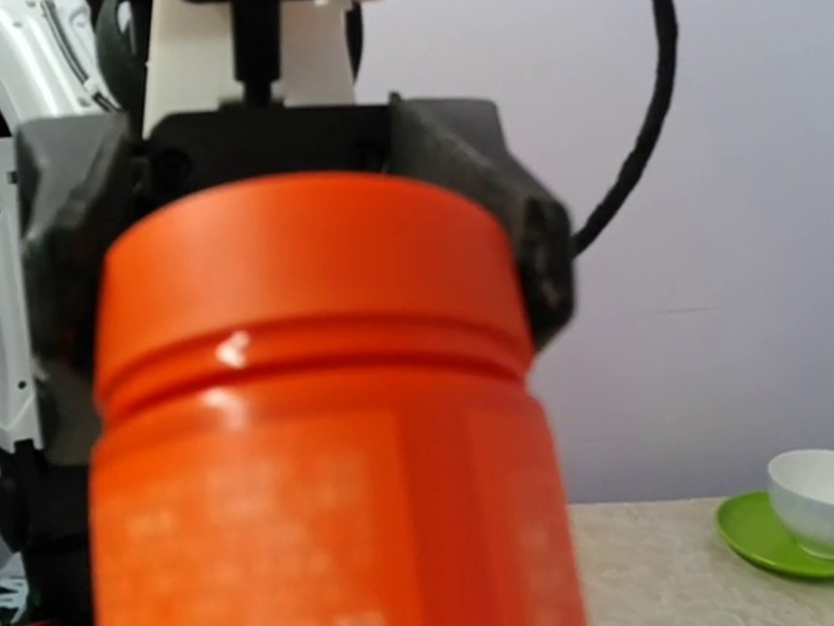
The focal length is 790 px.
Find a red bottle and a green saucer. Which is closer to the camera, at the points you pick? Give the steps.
Red bottle: pixel (333, 555), depth ≈ 6.0 cm
Green saucer: pixel (749, 524), depth ≈ 68.0 cm
Depths: 6.0 < 68.0
Answer: red bottle
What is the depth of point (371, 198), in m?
0.075
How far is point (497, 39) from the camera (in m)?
0.661
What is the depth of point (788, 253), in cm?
73.4
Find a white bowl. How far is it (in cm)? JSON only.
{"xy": [814, 502], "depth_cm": 58.0}
